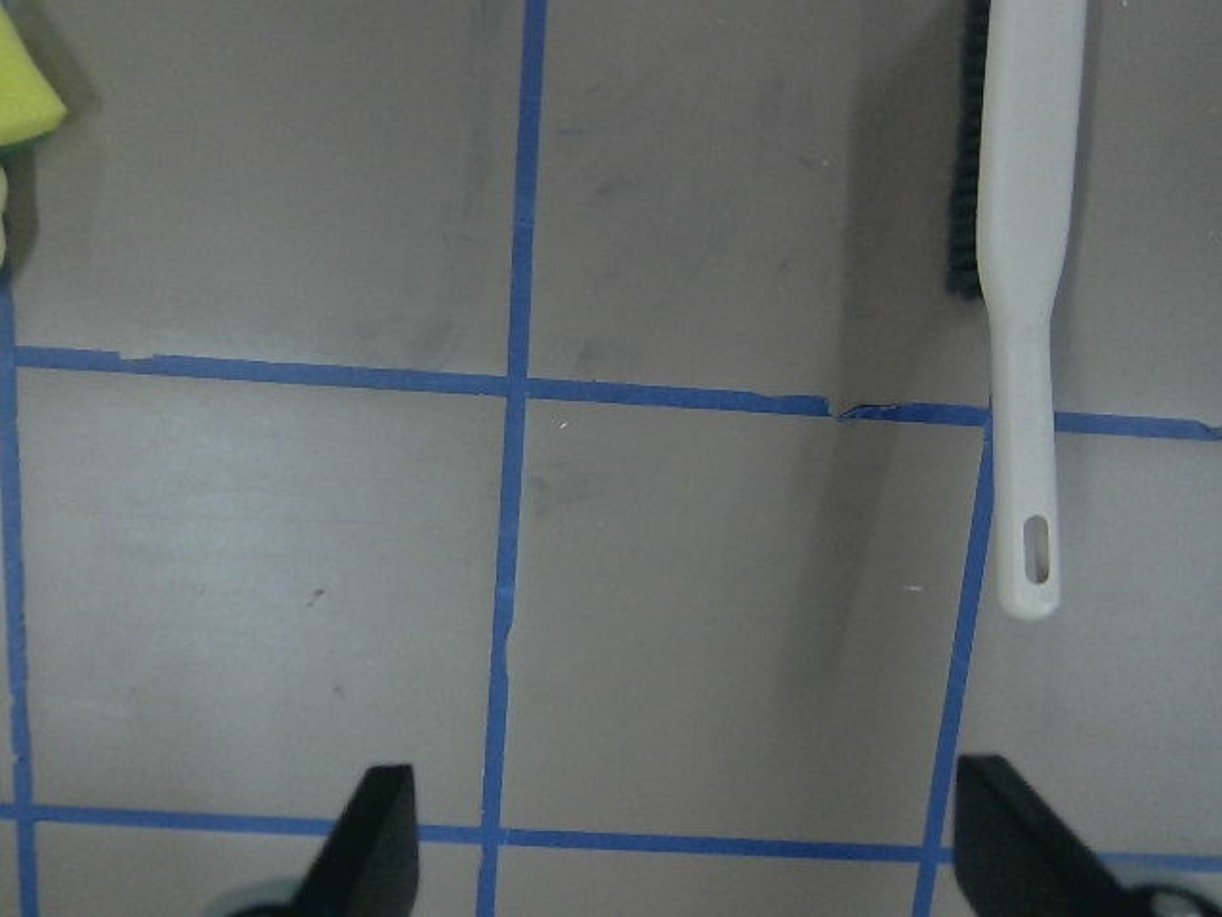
The true width of the handle at pixel x=1024, y=526 is 2.5 centimetres.
Along its longest axis, the handle at pixel x=1024, y=526 measures 12.7 centimetres.
The handle at pixel x=1024, y=526 lies at roughly 37.2 centimetres from the camera.
